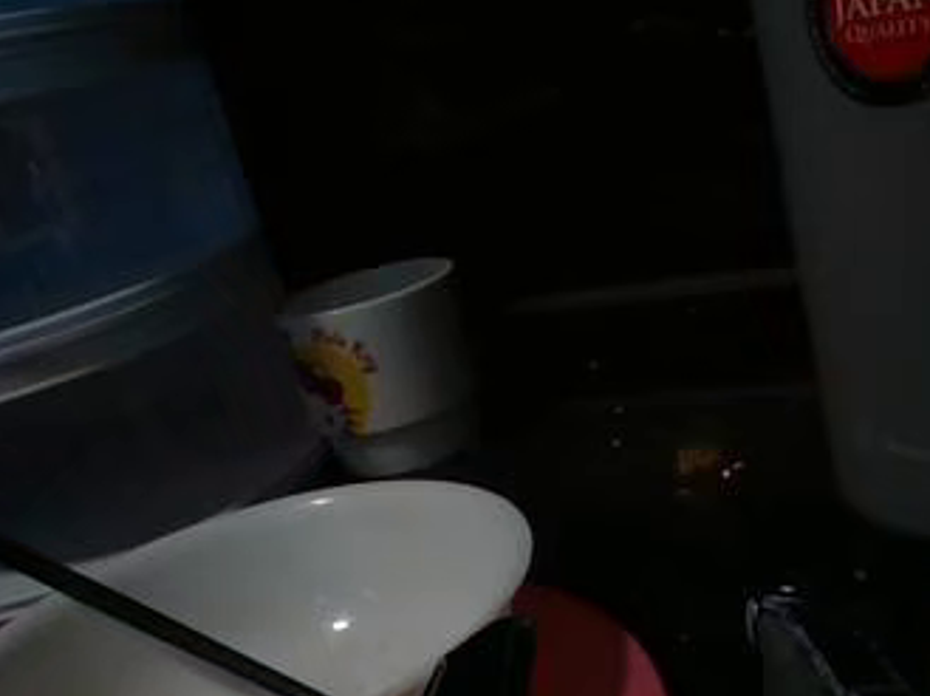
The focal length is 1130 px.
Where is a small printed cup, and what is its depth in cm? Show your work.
Pixel: (374, 332)
Endpoints: (308, 389), (464, 350)
Span in pixels = √((464 − 308)² + (389 − 350)²) = 161 px
Physical span ≈ 7.1 cm
Distance from the camera = focal length × physical span ÷ span in pixels = 1130 × 7.1 ÷ 161 = 49.8 cm
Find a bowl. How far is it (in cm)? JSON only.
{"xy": [354, 581], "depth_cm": 34.6}
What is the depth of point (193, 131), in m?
0.486
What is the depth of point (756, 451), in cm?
44.7
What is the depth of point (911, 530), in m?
0.355
